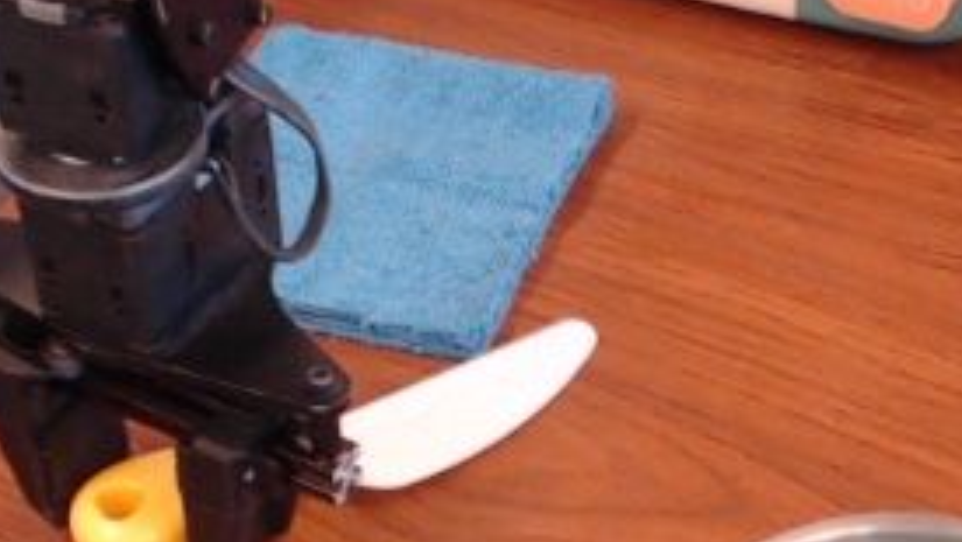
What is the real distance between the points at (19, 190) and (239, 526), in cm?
8.5
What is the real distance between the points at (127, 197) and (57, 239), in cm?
2.8
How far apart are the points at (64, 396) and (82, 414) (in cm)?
0.6
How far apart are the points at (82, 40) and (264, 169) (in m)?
0.065
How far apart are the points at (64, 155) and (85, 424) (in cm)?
9.7
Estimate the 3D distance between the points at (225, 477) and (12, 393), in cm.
5.5
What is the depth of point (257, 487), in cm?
44.1
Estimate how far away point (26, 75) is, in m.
0.384
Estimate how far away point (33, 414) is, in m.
0.457
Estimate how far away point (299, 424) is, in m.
0.442
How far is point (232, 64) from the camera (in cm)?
40.3
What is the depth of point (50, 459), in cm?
47.0
